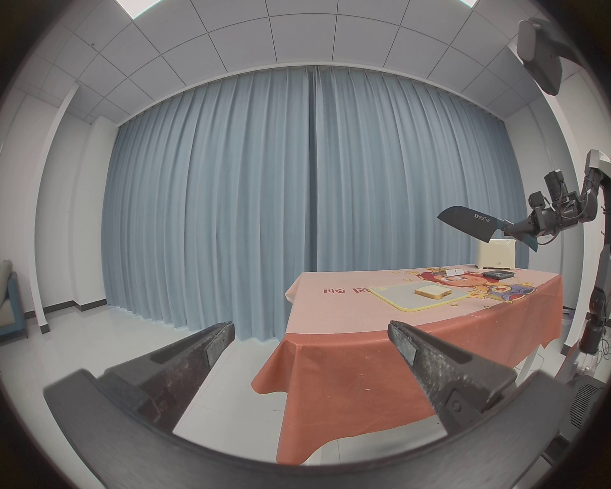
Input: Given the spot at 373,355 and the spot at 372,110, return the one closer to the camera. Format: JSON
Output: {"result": "spot at 373,355"}
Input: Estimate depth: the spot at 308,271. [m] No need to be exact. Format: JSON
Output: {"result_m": 1.3}
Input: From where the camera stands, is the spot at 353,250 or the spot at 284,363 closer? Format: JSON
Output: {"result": "spot at 284,363"}
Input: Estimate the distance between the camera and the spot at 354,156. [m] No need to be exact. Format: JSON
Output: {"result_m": 1.3}
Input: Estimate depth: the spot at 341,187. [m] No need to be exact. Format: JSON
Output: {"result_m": 1.3}
